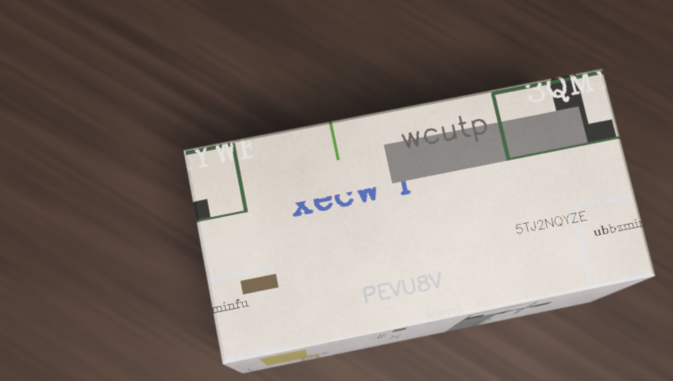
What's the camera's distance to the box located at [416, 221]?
0.310 meters.
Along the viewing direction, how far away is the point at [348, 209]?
0.311 meters.
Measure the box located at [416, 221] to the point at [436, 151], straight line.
0.020 meters.
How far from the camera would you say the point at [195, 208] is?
0.311 meters.
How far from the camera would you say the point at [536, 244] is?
0.309 meters.
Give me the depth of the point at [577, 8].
0.405 meters.
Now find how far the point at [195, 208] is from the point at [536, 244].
0.094 meters.
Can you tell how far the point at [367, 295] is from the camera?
0.306 meters.
